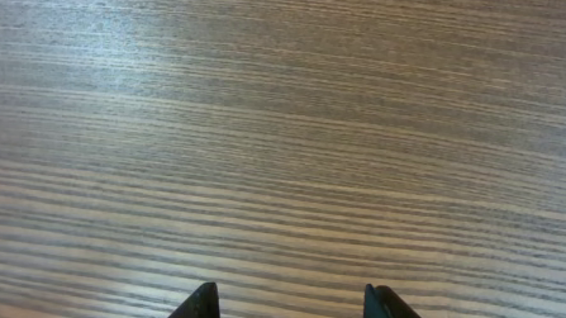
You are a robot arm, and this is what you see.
### For this image, is the camera closer to the spot at (81, 222) or not, when compared with the spot at (560, 82)?
no

### What depth does the camera see the spot at (60, 218) at? I need it in cm.
25.3 cm

### the depth at the spot at (440, 208)? I need it in cm.
21.4 cm

